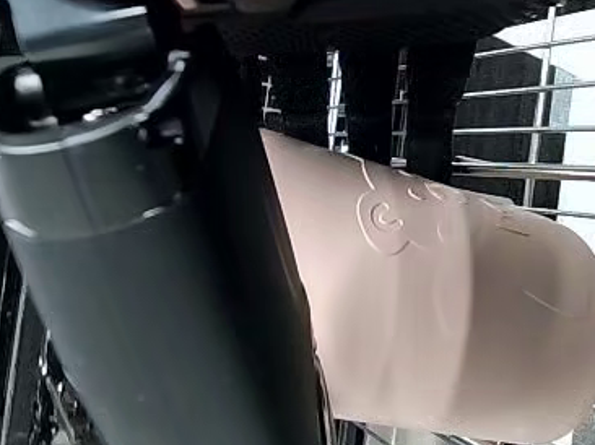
Less than 60 mm between the lens and point (150, 411)? True or false?
False
Compare point (426, 220) with point (306, 33): which one is closer to the camera?
Point (306, 33)
Determine whether point (62, 114) is positioned farther from the camera than point (407, 18). True or false?
False
Has point (236, 247) got more than 140 mm of space between it and the camera? True or false?
False
Along the viewing direction, how far away is point (161, 95)? [millimetres]
Approximately 53 mm
Measure point (62, 114) to point (426, 220), straight line. [millimetres]
Approximately 77 mm
Determine the distance from point (236, 247) to point (306, 33). [millimetres]
Approximately 43 mm
